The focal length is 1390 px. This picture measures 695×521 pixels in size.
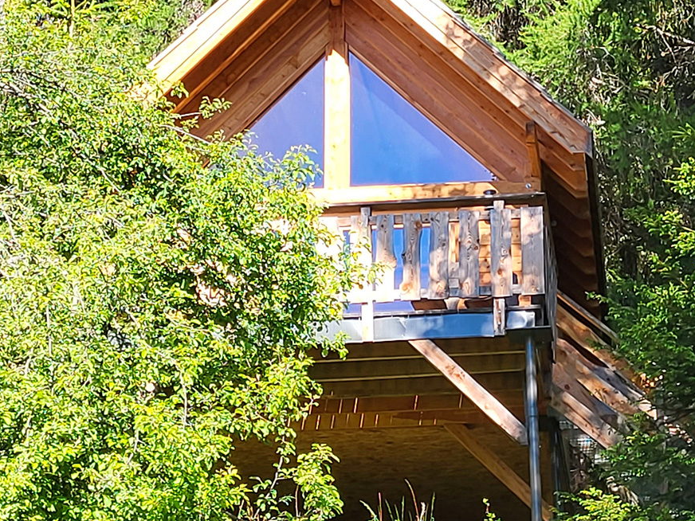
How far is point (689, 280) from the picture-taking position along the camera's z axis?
38.1 ft

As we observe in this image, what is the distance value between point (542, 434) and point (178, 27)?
9418 mm

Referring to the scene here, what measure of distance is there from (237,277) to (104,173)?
1.04 meters

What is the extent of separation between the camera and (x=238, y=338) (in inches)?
336

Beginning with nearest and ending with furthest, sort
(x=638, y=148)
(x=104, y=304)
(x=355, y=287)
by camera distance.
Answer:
(x=104, y=304) < (x=355, y=287) < (x=638, y=148)

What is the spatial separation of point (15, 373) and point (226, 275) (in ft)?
7.58

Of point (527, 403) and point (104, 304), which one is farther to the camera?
point (527, 403)

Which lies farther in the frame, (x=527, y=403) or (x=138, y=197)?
(x=527, y=403)

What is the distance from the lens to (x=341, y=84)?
13.3 m

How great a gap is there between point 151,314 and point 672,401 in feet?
18.2

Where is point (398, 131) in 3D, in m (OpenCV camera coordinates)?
(0.49, -1.24, 13.21)

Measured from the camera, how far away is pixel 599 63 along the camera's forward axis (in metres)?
19.5

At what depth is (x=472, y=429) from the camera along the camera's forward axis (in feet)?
44.7

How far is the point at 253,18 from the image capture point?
42.6 feet

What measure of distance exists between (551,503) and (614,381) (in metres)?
1.84

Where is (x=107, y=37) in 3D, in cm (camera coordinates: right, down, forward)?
(-165, -153, 951)

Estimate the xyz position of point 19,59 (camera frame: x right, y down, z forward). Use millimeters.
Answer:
(-2129, -1307, 8979)

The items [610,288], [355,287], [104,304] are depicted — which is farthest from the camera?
[610,288]

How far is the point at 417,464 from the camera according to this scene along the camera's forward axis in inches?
609

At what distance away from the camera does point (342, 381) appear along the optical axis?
12.8 metres

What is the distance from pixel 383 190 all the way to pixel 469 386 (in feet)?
7.05

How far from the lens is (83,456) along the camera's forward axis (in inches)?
262

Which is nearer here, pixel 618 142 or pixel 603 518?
pixel 603 518
